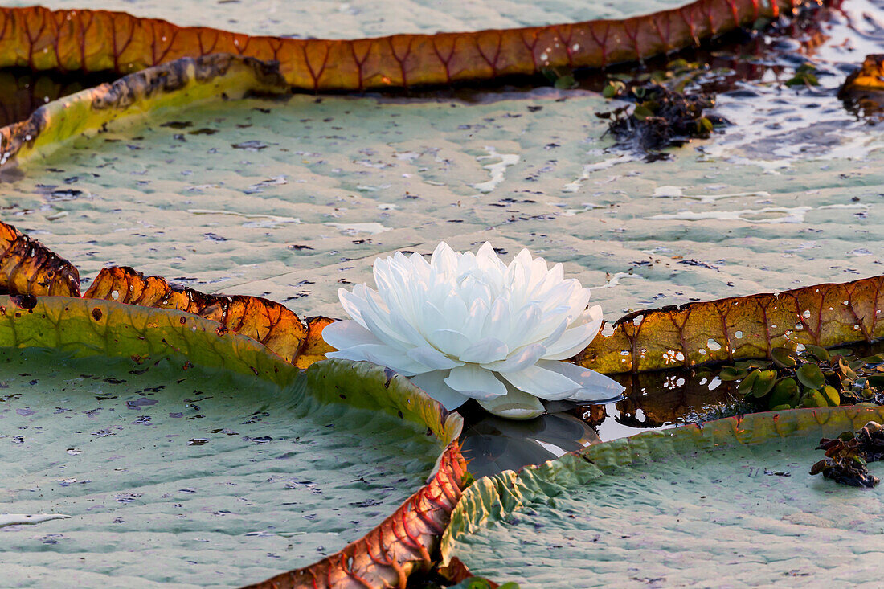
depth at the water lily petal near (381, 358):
1.32 meters
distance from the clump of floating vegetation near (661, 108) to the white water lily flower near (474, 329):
0.92 meters
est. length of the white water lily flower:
0.28 meters
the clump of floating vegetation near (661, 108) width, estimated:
0.18 meters
